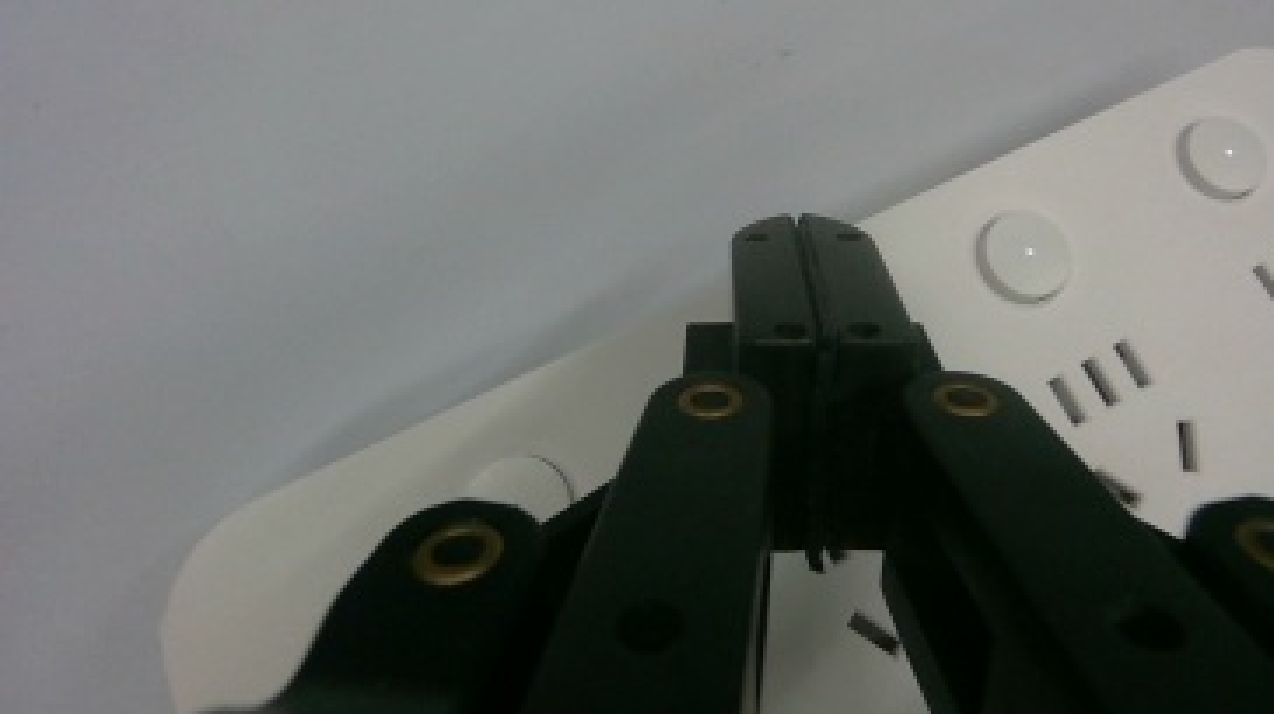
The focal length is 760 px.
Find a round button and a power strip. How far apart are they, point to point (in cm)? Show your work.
Round button: at (1023, 243), depth ~ 12.1 cm
Power strip: at (1198, 271), depth ~ 12.5 cm
Offset across the image ~ 3.1 cm
Depth offset = 12.5 - 12.1 = 0.4 cm
Distance = sqrt(offset across the image**2 + depth offset**2) = sqrt(3.1**2 + 0.4**2) = 3.1 cm
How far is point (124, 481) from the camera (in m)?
0.13
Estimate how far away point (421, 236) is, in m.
0.15
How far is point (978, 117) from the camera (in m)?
0.17
